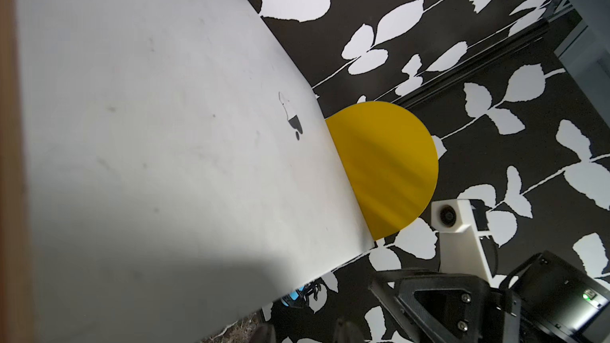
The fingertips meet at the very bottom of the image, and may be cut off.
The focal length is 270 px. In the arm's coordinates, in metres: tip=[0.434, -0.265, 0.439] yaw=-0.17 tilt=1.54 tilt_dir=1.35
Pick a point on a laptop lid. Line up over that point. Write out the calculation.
Laptop lid: pixel (178, 158)
Where the gripper would land: (303, 336)
Error right in the picture ~ -0.070 m
Error up in the picture ~ 0.009 m
Picture right, in the arm's axes = (cos(yaw), sin(yaw)) = (cos(-0.17), sin(-0.17)) = (0.986, -0.169)
Picture up, in the arm's axes = (-sin(yaw), cos(yaw)) = (0.169, 0.986)
Move = error right * picture right + error up * picture up = -0.070 * (0.986, -0.169) + 0.009 * (0.169, 0.986) = (-0.067, 0.021) m
Goal = tip + move = (0.434, -0.265) + (-0.067, 0.021) = (0.367, -0.244) m
Length of the move = sqrt((-0.067)**2 + 0.021**2) = 0.070 m
Lined up already (within 0.02 m)? 0.070 >= 0.02, so no
